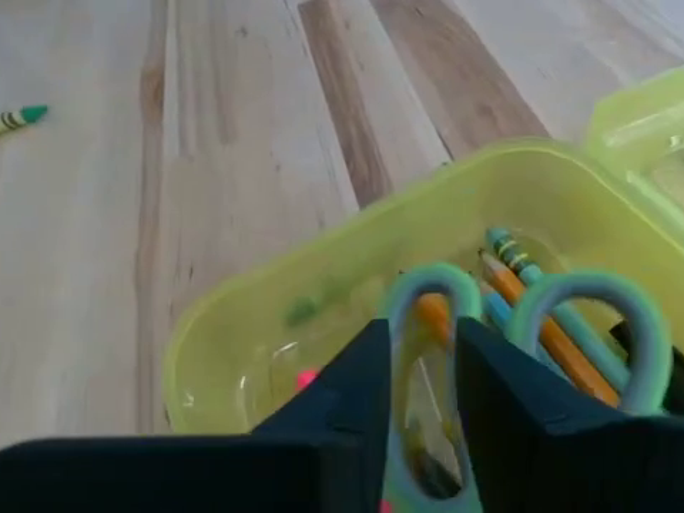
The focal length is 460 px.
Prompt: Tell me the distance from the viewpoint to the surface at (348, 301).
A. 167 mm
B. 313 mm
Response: A

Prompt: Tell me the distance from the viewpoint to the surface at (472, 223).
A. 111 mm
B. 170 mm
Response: B

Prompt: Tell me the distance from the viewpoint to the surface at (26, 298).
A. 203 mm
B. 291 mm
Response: A

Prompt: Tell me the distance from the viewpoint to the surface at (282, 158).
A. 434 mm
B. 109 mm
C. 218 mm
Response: C

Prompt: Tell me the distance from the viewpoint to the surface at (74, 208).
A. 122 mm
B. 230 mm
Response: B

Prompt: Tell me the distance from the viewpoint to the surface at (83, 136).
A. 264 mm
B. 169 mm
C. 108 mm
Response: A

